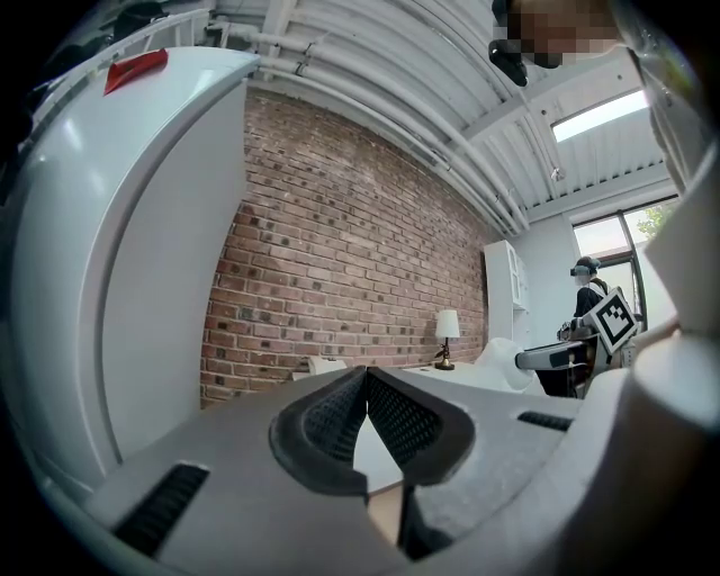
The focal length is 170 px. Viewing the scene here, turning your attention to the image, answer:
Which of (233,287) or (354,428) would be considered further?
(233,287)

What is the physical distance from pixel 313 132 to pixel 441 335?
1.557m

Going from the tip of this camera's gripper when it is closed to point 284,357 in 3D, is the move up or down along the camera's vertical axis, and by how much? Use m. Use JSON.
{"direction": "down", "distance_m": 0.252}

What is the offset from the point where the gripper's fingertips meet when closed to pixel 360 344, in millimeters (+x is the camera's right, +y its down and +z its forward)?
(-18, 248, 730)

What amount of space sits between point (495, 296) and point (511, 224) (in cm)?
139.6

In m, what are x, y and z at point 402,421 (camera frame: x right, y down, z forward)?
(0.018, 0.063, 0.066)

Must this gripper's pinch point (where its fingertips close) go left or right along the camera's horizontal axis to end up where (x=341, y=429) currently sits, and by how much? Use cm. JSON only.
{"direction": "left", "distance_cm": 1.9}

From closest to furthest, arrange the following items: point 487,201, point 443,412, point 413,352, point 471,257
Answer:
point 443,412, point 413,352, point 471,257, point 487,201

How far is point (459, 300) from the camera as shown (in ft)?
4.335

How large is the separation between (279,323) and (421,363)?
2.915ft

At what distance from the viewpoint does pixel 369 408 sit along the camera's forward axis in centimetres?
9.4

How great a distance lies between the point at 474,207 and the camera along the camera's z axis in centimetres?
182.7

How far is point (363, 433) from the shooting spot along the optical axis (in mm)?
316

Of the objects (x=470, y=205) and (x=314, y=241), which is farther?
(x=470, y=205)

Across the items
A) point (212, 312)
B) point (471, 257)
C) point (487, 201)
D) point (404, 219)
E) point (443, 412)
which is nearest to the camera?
point (443, 412)

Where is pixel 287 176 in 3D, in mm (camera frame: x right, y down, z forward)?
(-394, -579, 759)

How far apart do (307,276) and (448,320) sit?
85.9 cm

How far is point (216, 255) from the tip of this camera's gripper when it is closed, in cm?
68.2

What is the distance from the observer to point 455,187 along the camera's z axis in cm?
161.2

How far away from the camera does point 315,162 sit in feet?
2.782

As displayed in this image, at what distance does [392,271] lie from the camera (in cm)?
100.3

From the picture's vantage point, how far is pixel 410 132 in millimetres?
1103

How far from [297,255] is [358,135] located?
109.4cm

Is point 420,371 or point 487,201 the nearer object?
point 420,371

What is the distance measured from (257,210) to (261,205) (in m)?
0.037

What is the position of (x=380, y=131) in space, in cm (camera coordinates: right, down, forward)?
(15.6, -133.2, 115.5)

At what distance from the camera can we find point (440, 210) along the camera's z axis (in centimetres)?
138.2
